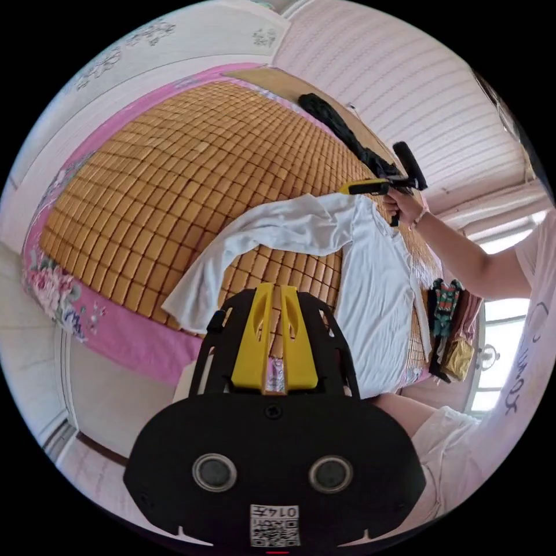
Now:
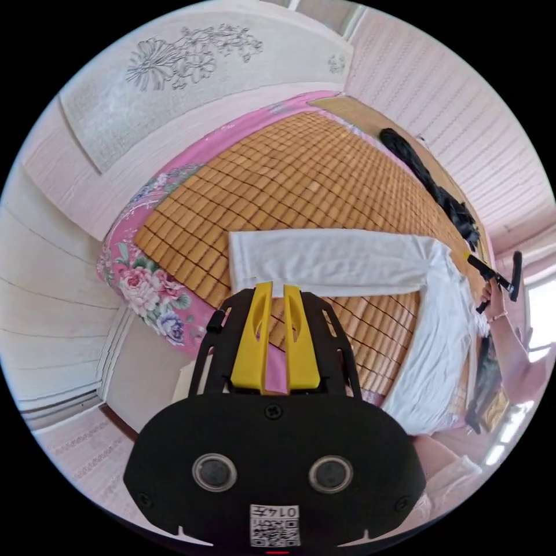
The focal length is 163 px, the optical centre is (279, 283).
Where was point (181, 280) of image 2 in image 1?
[71, 271]
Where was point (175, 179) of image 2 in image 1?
[72, 173]
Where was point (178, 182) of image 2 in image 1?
[73, 175]
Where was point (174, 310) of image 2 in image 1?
[71, 304]
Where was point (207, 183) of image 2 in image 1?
[95, 168]
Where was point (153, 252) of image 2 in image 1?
[51, 250]
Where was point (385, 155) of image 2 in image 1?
[300, 116]
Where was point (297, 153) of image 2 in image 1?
[189, 119]
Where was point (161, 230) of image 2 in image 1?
[56, 225]
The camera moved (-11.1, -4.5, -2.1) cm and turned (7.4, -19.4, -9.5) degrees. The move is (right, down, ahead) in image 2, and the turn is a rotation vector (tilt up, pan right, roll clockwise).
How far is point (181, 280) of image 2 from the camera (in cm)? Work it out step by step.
Same point in image 1: (71, 271)
Lens distortion: too large to triangulate
Depth ≈ 26.6 cm
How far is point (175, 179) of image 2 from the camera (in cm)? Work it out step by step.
Same point in image 1: (72, 173)
Lens distortion: too large to triangulate
Depth ≈ 31.2 cm
